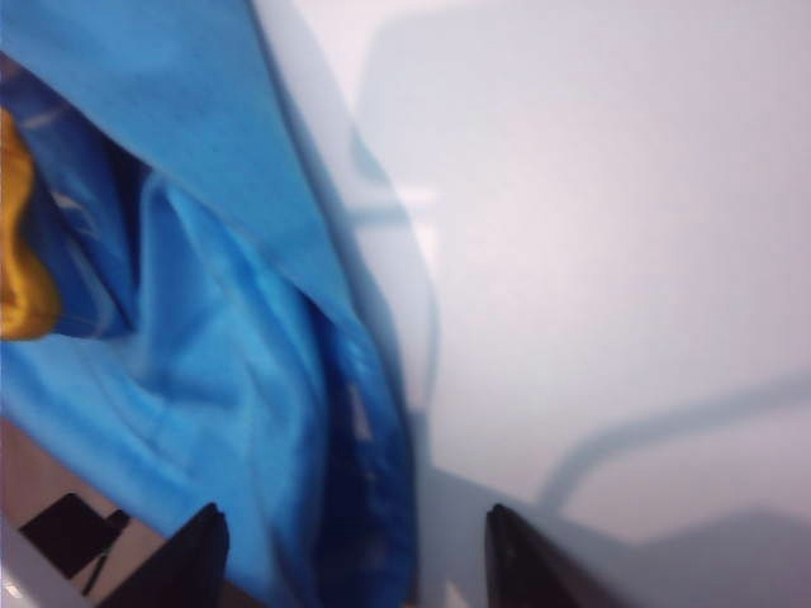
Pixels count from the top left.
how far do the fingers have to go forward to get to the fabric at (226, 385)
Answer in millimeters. The fabric at (226, 385): 56 mm.
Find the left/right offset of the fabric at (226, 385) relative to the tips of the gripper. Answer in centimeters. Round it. Best guess: 4 cm to the left.
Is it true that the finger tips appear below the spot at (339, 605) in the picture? No.
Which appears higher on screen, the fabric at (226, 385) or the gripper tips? In the photo, the fabric at (226, 385) appears higher than the gripper tips.
